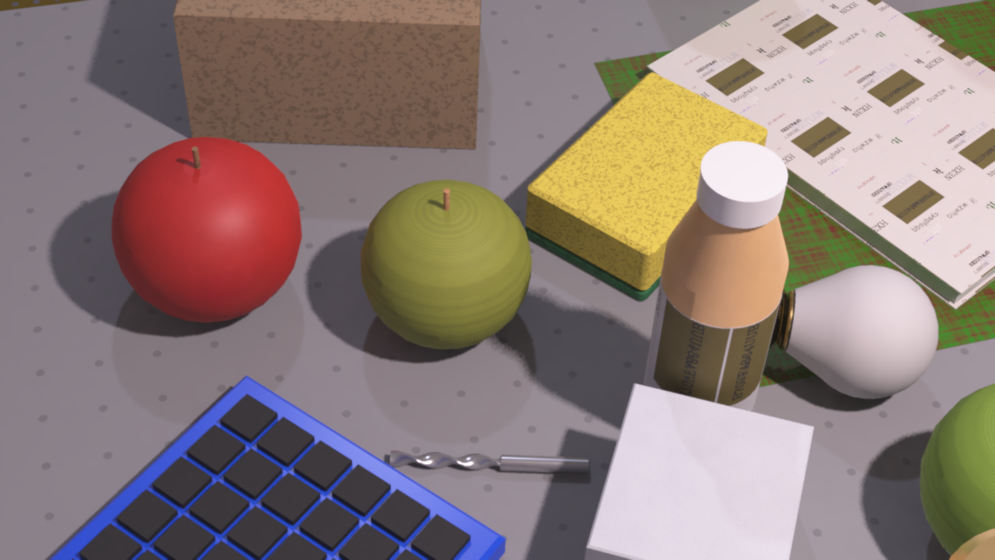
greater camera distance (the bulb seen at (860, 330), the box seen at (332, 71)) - The box.
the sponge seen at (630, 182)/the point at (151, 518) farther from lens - The sponge seen at (630, 182).
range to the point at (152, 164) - 63.7 centimetres.
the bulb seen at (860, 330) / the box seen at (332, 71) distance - 26.5 centimetres.
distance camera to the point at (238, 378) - 65.1 centimetres.
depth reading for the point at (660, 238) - 66.7 centimetres.
